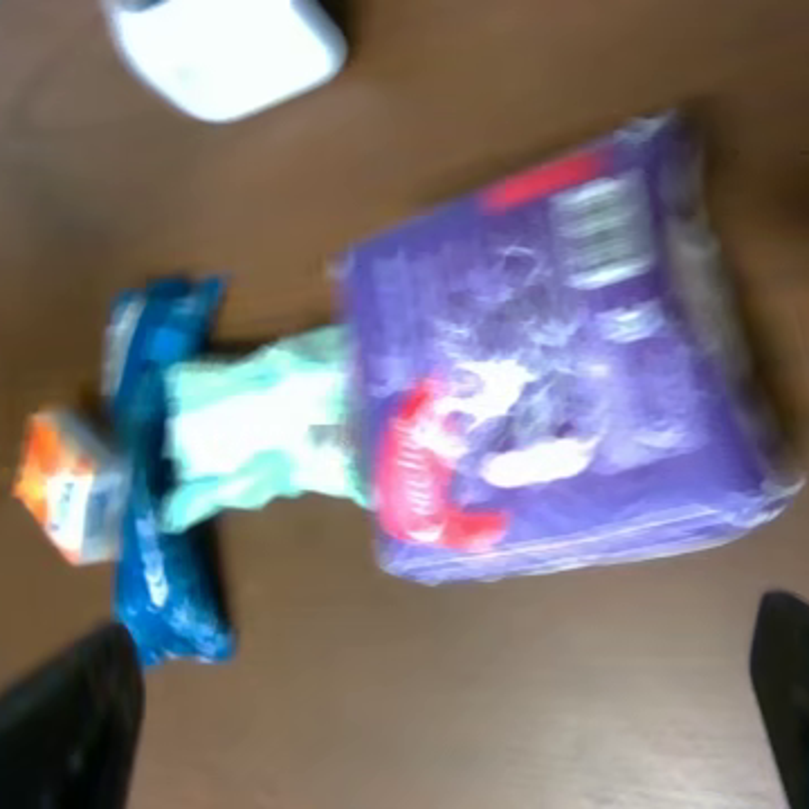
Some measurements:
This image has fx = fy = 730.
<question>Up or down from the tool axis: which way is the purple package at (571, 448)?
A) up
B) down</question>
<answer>B) down</answer>
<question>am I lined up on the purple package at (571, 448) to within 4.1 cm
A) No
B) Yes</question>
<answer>A) No</answer>
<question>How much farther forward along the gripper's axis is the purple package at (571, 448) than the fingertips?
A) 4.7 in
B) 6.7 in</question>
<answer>A) 4.7 in</answer>
